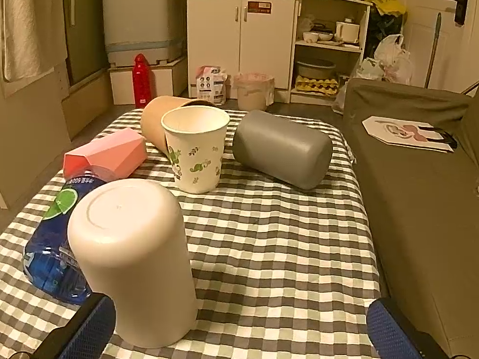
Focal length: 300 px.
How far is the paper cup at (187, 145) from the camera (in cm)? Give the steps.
Physical size ≈ 6.1 cm
Opposite edges: (165, 142), (223, 151)
Apparent size = √((223 − 165)² + (151 − 142)²) = 59 px
Distance from the camera = focal length × physical size ÷ apparent size = 300 × 6.1 ÷ 59 = 31.0 cm
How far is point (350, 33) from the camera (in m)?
1.79
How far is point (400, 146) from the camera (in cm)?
91.2
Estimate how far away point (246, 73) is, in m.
1.88
